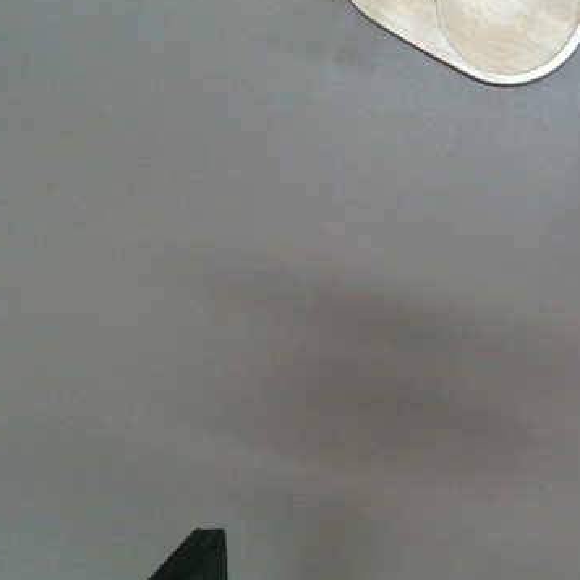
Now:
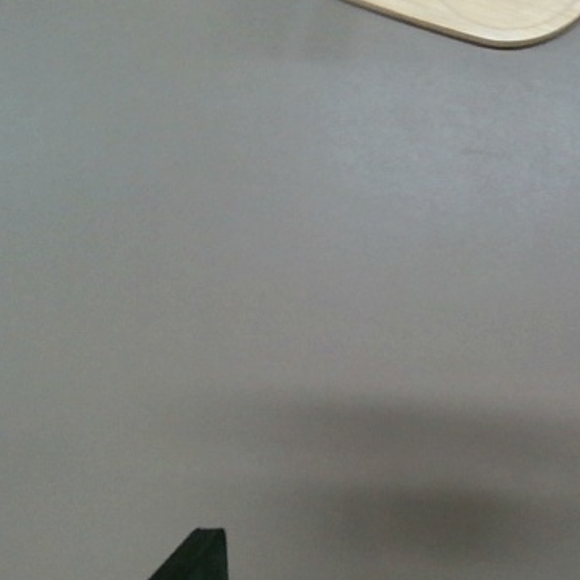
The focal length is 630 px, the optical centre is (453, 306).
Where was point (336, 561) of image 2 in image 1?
[308, 432]
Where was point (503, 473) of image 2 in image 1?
[435, 392]
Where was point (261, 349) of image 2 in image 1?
[275, 275]
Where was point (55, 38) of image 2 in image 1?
[149, 12]
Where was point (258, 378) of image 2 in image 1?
[270, 295]
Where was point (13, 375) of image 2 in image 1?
[90, 262]
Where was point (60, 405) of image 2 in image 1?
[122, 290]
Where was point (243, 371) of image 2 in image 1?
[260, 289]
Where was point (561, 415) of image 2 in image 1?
[483, 359]
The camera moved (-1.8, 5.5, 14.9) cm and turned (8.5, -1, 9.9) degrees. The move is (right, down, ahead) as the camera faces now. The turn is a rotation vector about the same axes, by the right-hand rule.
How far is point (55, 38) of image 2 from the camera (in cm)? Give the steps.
Match in image 1: (149, 12)
Lens distortion: small
With the camera's turn undone = (149, 12) rotated by (-8.5, 1, -9.9) degrees = (141, 172)
Parallax in y = 172 - 38 = 134 px
Pixels from centre = 172 - 306 = -134 px
Depth = (focal length * move down - pixels from centre * move ahead) / parallax = (630 * 5.5 - (-134) * 14.9) / 134 = (3465 - (-1996.6)) / 134 = 5461.6 / 134 = 40.8 cm
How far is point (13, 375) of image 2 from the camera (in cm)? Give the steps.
Match in image 1: (90, 262)
Lens distortion: small
With the camera's turn undone = (90, 262) rotated by (-8.5, 1, -9.9) degrees = (108, 417)
Parallax in x = 108 - 13 = 95 px
Pixels from centre = 108 - 453 = -345 px
Depth = (focal length * move right - pixels from centre * move ahead) / parallax = (630 * (-1.8) - (-345) * 14.9) / 95 = (-1134 - (-5140.5)) / 95 = 4006.5 / 95 = 42.2 cm
